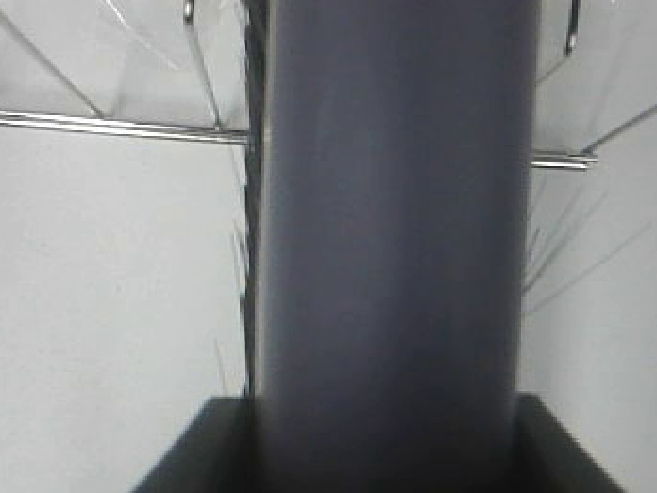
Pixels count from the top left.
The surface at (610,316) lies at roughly 29.7 cm from the camera.
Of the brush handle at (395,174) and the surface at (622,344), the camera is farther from the surface at (622,344).
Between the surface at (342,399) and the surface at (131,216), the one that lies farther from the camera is the surface at (131,216).
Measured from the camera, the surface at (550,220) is 29.5 cm away.
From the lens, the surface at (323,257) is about 9.8 cm away.
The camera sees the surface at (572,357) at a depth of 29.6 cm.
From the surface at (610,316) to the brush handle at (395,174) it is 22.0 cm.
